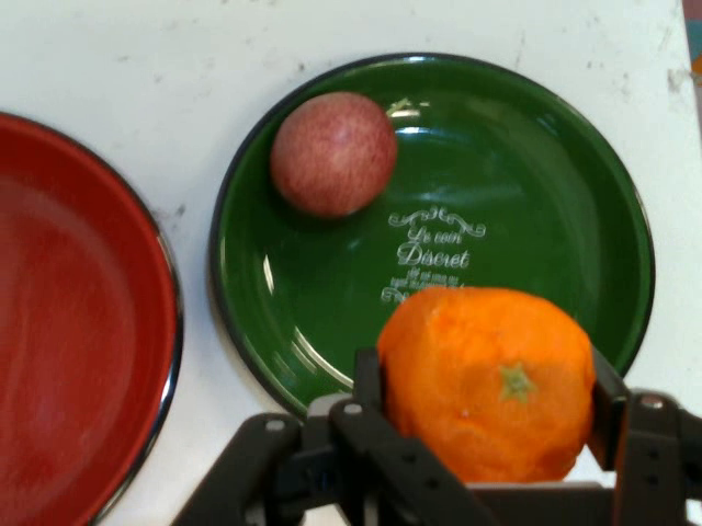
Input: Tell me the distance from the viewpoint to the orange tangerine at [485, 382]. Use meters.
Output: 0.149 m
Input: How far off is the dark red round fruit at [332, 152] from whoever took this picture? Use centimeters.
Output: 32.3 cm
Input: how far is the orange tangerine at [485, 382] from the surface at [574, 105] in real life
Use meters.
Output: 0.302 m
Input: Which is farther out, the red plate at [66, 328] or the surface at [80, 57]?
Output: The surface at [80, 57]
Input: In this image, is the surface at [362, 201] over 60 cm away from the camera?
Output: No
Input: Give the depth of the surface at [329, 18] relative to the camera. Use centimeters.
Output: 41.3 cm
